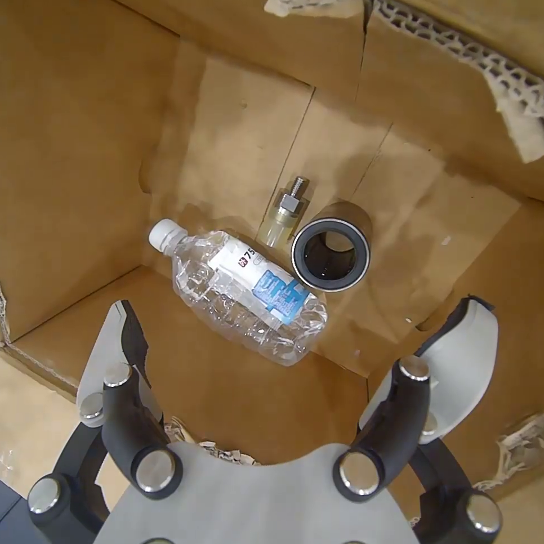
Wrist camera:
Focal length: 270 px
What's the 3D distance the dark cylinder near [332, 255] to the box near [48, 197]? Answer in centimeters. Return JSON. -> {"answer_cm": 20}
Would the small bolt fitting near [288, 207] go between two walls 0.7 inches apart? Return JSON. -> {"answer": false}
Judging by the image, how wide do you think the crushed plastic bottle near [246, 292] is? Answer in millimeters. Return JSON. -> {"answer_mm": 83}
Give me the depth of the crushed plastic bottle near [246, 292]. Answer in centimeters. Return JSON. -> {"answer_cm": 25}
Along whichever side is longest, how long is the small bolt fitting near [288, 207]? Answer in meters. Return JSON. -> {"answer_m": 0.07}
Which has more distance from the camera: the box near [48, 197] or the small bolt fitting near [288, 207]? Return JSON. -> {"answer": "small bolt fitting"}
